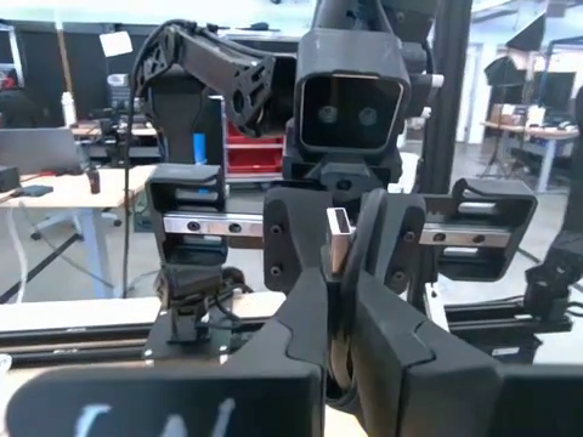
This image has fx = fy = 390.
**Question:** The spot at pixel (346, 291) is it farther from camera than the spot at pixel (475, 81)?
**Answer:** No

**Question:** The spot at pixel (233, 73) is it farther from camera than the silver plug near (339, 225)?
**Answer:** Yes

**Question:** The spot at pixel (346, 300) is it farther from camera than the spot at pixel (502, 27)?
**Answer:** No

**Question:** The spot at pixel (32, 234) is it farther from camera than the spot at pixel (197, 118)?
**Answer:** Yes

